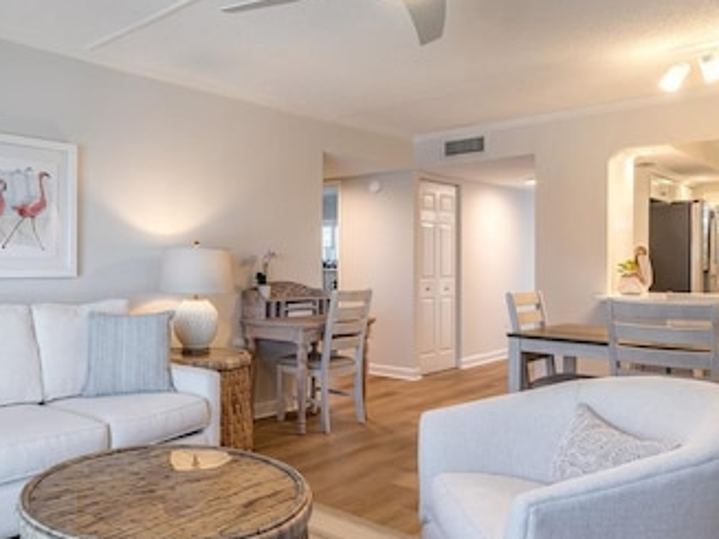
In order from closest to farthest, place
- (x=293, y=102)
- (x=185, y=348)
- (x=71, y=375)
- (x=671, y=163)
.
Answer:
1. (x=71, y=375)
2. (x=185, y=348)
3. (x=293, y=102)
4. (x=671, y=163)

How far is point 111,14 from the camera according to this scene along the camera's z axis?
9.85 feet

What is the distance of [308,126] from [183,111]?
133 cm

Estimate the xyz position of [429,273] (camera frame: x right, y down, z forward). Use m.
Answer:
(0.67, 0.04, 6.86)

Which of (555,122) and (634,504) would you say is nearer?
(634,504)

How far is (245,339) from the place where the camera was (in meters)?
4.61

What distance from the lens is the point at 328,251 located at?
314 inches

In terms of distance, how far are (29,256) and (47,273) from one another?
0.15 m

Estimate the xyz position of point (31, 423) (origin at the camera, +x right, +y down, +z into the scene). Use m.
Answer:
(-1.37, 0.65, 2.44)

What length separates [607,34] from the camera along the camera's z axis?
3.74 meters

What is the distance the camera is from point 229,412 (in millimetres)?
3569

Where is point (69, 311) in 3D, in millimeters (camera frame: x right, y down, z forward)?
(-1544, 223, 3127)

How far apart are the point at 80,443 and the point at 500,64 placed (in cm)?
332

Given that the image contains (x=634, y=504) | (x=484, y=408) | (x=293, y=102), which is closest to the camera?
(x=634, y=504)

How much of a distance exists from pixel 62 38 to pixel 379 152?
328cm

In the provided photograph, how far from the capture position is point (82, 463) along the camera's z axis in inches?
78.6

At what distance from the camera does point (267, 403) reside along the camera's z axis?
15.9 feet

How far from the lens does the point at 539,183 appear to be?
568cm

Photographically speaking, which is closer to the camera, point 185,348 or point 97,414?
point 97,414

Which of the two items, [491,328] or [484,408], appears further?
[491,328]

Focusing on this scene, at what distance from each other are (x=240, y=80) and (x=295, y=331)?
69.0 inches

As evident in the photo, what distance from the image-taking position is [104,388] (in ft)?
9.95

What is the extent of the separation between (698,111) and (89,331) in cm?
446
